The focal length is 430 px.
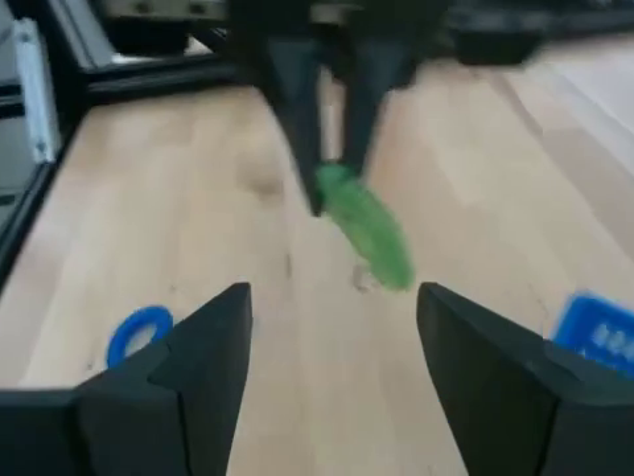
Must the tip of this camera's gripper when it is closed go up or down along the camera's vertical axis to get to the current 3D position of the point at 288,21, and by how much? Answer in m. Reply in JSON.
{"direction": "up", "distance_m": 0.092}

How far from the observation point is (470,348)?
82mm

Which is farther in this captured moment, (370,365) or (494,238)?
(494,238)

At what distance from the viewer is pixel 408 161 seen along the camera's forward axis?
1.299ft

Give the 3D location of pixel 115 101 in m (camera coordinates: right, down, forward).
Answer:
(-0.248, -0.168, 0.506)

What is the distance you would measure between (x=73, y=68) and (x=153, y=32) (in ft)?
1.260

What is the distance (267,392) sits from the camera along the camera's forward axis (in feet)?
0.830

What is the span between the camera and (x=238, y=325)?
89mm

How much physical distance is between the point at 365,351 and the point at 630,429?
0.225 meters

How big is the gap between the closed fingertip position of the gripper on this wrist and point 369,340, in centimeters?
17.4

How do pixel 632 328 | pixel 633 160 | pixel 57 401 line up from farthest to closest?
pixel 633 160
pixel 632 328
pixel 57 401

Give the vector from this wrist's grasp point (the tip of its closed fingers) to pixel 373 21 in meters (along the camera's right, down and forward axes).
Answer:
(0.016, -0.091, 0.036)

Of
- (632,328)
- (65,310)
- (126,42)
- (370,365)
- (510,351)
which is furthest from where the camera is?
(65,310)

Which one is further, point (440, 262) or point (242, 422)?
point (440, 262)

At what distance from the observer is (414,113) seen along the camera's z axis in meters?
0.452

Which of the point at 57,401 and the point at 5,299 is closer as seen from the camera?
the point at 57,401

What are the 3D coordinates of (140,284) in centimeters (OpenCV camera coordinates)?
(-13.3, 3.5, 31.3)

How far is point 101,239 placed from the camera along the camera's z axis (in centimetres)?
34.9

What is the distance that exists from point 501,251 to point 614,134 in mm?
195

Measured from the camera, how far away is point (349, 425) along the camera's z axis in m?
0.238

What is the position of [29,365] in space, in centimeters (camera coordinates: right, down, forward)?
(-19.2, 8.5, 27.1)

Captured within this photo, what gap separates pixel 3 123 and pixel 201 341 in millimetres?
580

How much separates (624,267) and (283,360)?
0.240 meters

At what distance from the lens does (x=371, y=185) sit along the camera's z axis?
378 millimetres

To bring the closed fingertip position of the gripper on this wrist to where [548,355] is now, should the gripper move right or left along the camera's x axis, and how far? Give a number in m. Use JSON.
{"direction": "right", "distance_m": 0.035}

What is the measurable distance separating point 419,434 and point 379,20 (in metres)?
0.203

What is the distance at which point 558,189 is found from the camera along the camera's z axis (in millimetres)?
361
